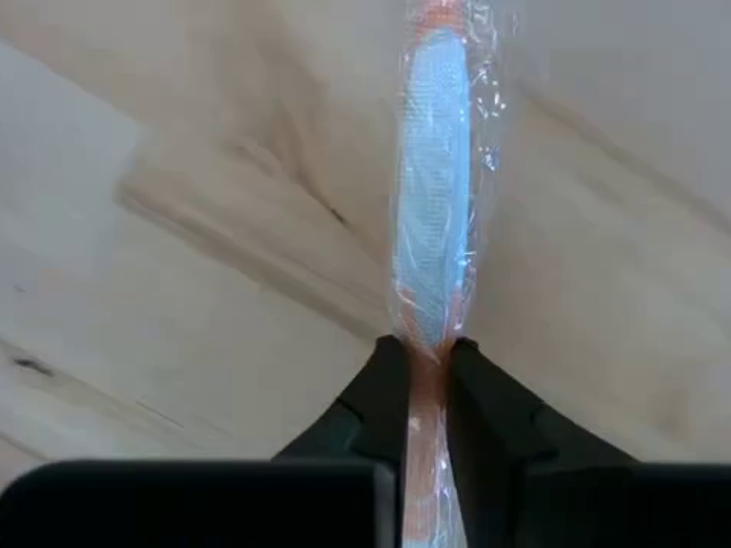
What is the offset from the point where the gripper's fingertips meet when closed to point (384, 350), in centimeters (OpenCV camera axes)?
(-1.0, -0.3, -1.0)

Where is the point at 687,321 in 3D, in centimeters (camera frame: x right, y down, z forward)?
(8.1, 1.2, 12.1)

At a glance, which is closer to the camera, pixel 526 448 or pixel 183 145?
pixel 526 448

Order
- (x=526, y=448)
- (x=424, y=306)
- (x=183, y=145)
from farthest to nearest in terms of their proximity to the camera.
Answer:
(x=183, y=145), (x=424, y=306), (x=526, y=448)

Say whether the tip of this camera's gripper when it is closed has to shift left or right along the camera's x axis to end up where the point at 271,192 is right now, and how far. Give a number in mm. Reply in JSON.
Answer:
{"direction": "left", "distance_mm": 37}

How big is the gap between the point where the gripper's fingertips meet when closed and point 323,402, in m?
0.038

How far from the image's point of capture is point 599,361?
0.124 meters

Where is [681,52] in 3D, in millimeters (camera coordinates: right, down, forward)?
(72, -50, 109)

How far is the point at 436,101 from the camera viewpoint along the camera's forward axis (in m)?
0.107

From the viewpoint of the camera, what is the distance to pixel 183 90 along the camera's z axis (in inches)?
4.71

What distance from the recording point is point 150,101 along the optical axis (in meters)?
0.121

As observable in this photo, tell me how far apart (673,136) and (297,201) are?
9.0 centimetres

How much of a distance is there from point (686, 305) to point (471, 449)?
0.078m

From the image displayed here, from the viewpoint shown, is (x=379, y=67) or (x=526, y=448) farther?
(x=379, y=67)

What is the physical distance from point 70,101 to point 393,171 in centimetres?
8.1

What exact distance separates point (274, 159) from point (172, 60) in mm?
33

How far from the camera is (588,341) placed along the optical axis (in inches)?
4.86

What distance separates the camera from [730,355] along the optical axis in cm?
12.1

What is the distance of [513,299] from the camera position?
12.3cm

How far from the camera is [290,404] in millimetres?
133

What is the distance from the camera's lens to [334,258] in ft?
0.409

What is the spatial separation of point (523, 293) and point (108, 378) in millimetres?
113

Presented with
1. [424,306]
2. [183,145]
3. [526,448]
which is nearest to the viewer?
[526,448]

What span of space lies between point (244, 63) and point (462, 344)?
8.2cm

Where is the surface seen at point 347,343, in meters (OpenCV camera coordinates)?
(-0.004, 0.018, 0.129)

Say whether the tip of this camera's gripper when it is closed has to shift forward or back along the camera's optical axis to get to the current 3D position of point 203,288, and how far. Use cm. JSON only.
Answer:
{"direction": "forward", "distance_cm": 2.0}
